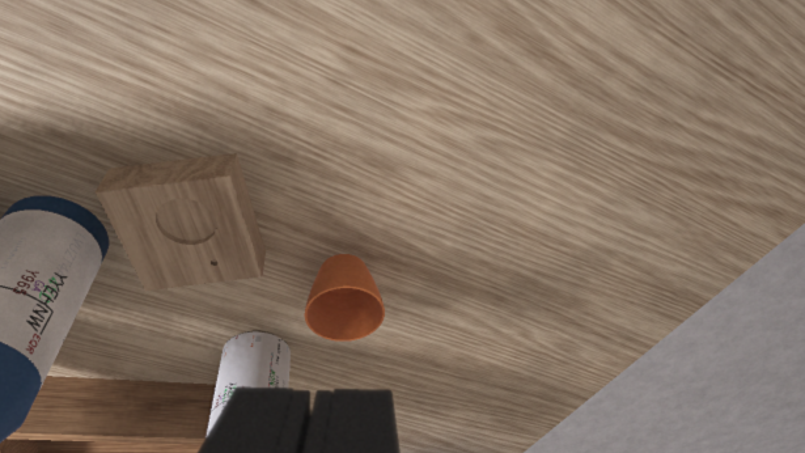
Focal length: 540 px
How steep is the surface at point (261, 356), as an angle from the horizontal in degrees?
90 degrees
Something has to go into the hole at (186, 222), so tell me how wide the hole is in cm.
3.5 cm
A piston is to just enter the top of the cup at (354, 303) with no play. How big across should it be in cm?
5.0 cm
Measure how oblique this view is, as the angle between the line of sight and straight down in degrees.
39 degrees
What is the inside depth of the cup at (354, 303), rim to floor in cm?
3.7 cm
